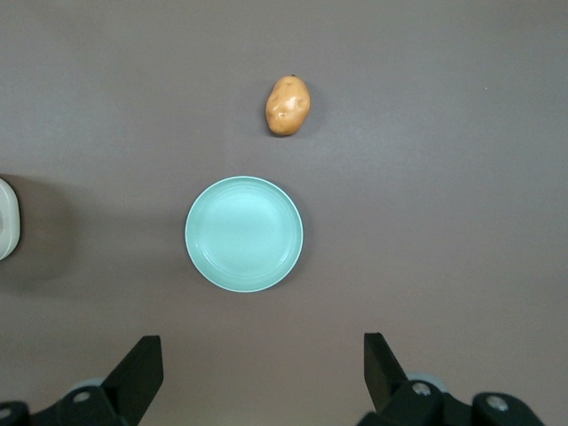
> What is the depth value of the point at x=258, y=372, in cm?
62.9 centimeters
> What is the true 3D distance from the point at x=189, y=178 to the point at x=89, y=287, in cm?
27.0 centimeters
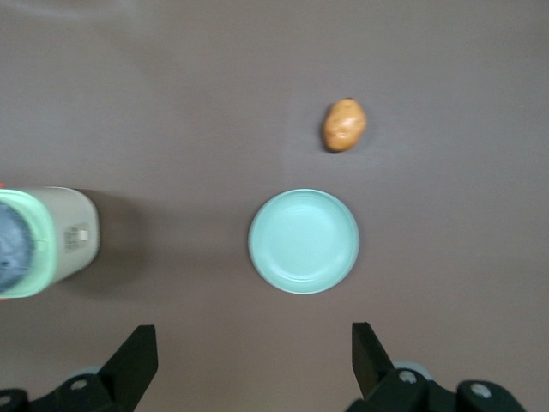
> What is the depth value of the point at x=244, y=98, in cm?
61.2 centimeters
> What is the true 3D distance from the point at x=364, y=52 to the point at x=355, y=298, in cm?
46.5 centimeters
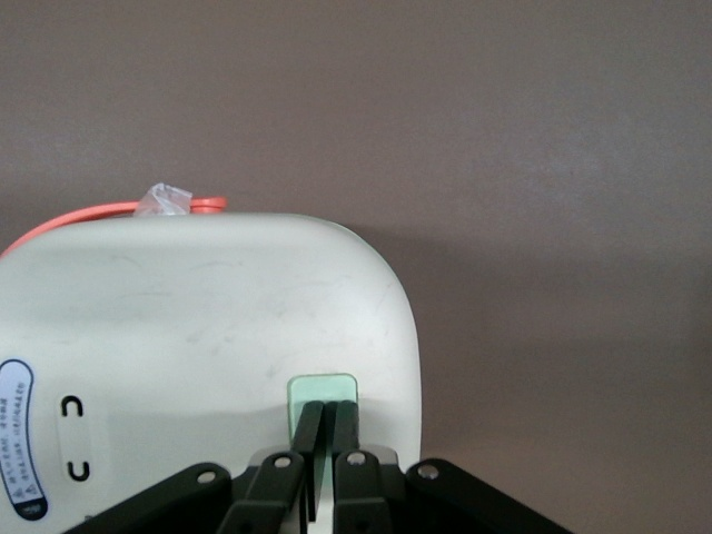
> What is the depth value of the point at x=142, y=374, in cm?
15.6 centimeters
> What is the true 3D distance from the point at x=689, y=105 to the point at x=663, y=389, in cm?
22.7 centimeters
